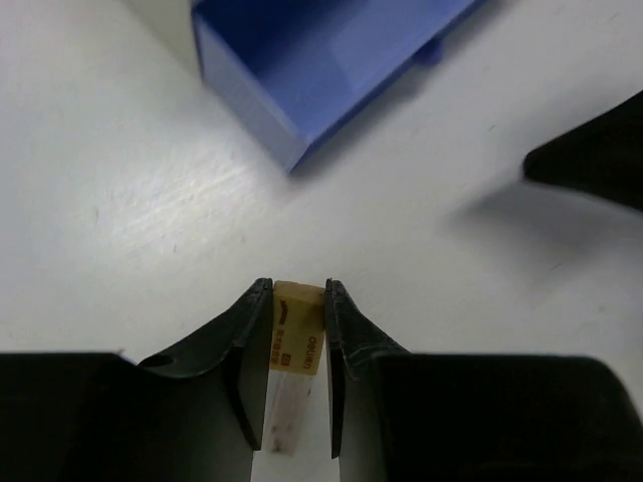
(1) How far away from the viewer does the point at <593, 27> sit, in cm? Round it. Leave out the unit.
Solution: 32
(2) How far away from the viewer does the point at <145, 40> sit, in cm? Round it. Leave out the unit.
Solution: 25
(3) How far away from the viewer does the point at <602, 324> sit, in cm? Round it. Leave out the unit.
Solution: 31
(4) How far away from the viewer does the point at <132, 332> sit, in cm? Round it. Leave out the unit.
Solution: 24
